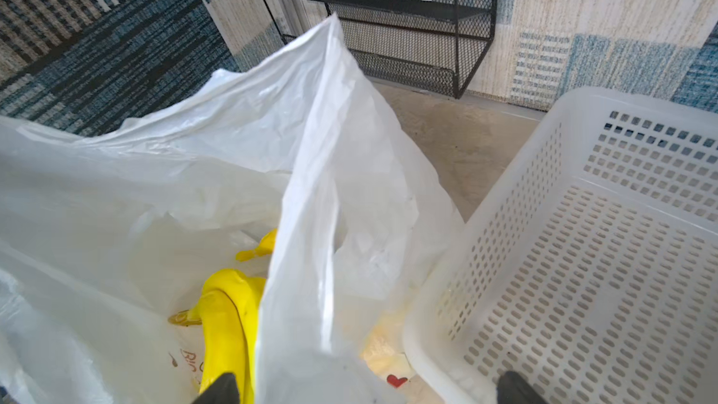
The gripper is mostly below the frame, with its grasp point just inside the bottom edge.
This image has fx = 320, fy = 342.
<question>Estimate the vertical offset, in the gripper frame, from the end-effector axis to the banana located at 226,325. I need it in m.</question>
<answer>Down 0.128 m</answer>
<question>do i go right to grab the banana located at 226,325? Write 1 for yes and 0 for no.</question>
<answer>0</answer>
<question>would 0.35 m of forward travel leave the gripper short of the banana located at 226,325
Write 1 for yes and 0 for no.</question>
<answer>0</answer>
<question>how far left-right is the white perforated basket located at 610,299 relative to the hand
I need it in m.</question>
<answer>Right 0.260 m</answer>
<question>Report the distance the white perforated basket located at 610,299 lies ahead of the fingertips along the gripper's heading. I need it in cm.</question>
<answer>21.4 cm</answer>
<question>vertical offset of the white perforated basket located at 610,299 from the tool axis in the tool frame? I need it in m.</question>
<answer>Down 0.149 m</answer>
